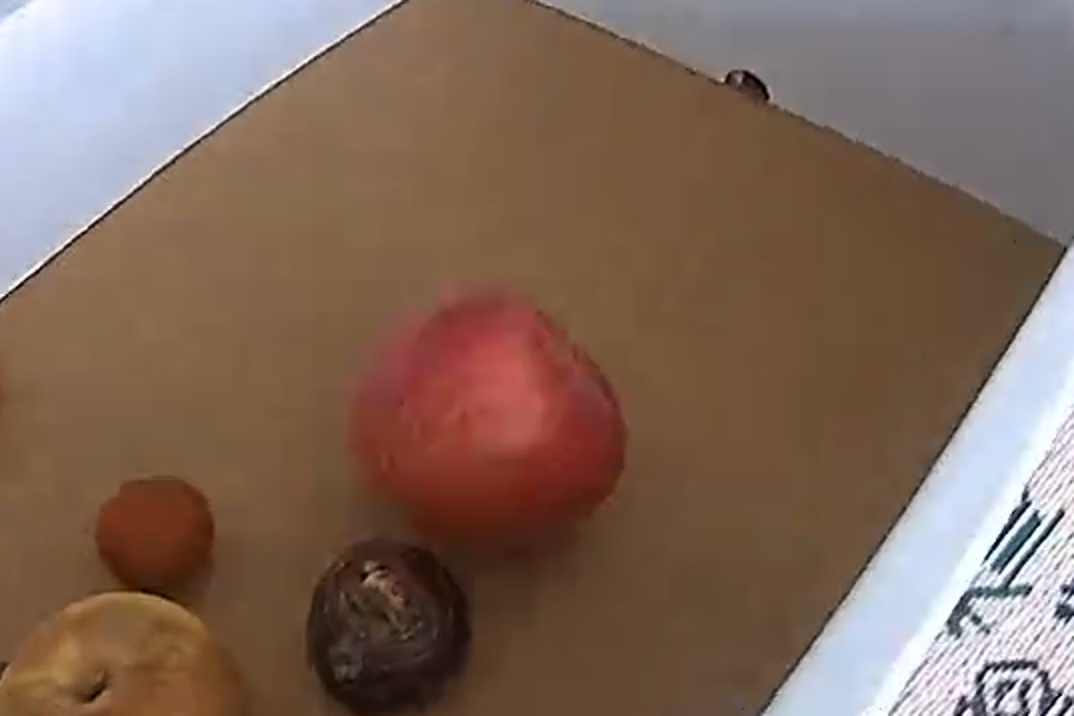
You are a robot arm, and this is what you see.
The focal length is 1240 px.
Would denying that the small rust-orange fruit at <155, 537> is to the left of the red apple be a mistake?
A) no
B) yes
B

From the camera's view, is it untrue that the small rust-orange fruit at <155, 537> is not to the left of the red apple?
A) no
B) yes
B

